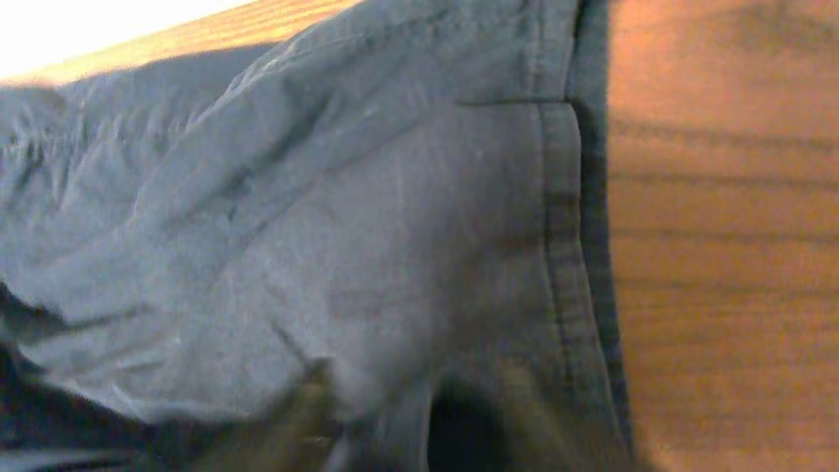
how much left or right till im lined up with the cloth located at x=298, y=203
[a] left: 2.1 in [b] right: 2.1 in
[a] left: 2.1 in
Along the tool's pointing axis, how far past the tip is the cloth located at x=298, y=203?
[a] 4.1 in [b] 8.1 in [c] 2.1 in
[a] 4.1 in
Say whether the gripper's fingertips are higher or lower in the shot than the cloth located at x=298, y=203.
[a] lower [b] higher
[a] lower
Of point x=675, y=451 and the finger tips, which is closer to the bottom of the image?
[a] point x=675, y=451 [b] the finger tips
[a] point x=675, y=451
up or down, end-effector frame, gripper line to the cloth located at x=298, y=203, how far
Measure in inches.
up: 0.2 in
